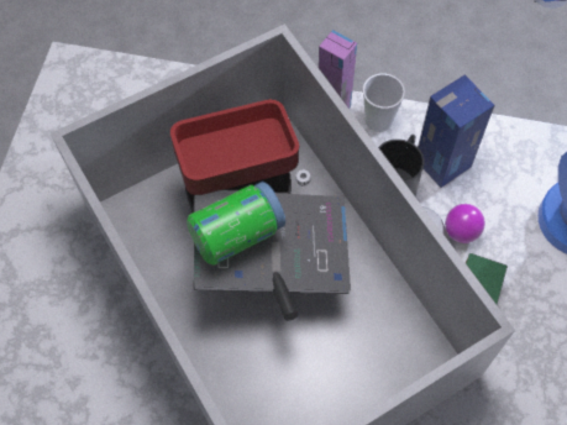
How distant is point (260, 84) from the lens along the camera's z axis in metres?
1.387

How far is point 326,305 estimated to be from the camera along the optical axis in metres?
1.322

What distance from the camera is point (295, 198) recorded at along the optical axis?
50.85 inches

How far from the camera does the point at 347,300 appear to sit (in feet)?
4.348

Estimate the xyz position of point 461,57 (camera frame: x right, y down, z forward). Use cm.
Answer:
(51.1, -44.5, 233.3)

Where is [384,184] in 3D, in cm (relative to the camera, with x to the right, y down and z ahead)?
(15.1, -4.1, 121.3)

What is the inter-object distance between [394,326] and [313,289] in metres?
0.168

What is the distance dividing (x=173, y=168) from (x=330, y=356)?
0.434m

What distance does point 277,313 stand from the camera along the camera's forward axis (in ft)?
4.324

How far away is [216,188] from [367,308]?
1.022 feet

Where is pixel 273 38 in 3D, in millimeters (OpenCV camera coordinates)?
(-15, -275, 1304)

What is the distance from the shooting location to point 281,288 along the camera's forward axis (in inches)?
47.70

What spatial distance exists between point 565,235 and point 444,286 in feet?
0.927

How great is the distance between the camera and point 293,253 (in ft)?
4.097

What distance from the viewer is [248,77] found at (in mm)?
1352

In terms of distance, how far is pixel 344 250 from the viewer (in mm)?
1266
